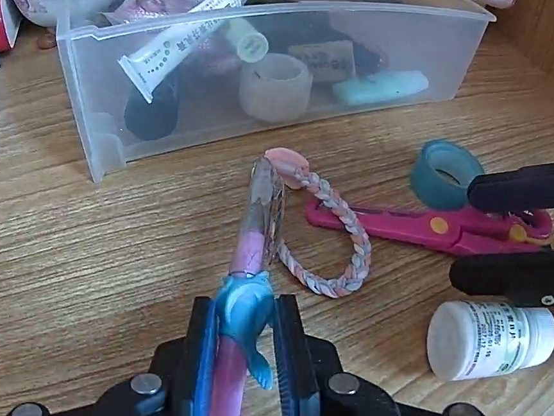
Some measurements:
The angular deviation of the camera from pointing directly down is 41 degrees.
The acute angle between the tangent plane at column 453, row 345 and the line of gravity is 7 degrees.
